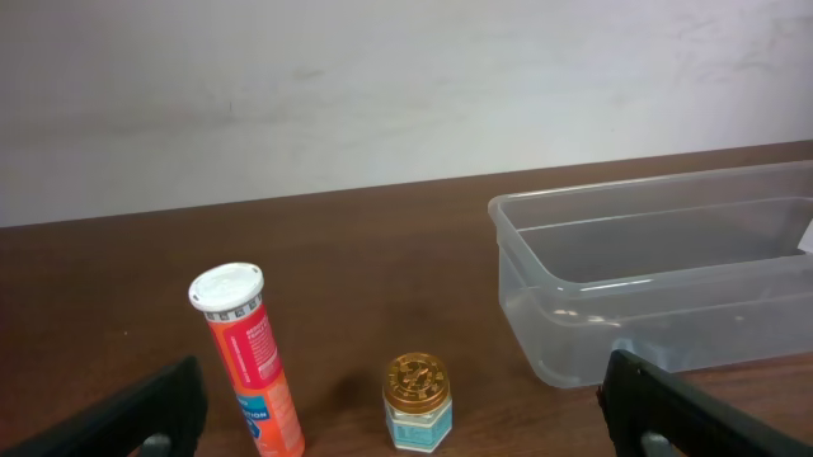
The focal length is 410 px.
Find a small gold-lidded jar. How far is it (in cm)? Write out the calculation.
Position in the image: (417, 403)
Opposite edges: (384, 405), (452, 400)
Size in the image = sqrt((452 - 384)**2 + (405 - 400)**2) = 68 px
Real size ~ 4.0 cm
Depth = focal length * real size / size in the image = 410 * 4.0 / 68 = 24.1 cm
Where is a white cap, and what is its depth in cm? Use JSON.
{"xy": [229, 287], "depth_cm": 19.6}
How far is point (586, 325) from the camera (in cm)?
26.6
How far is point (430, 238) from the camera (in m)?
0.489
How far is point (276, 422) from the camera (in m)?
0.234
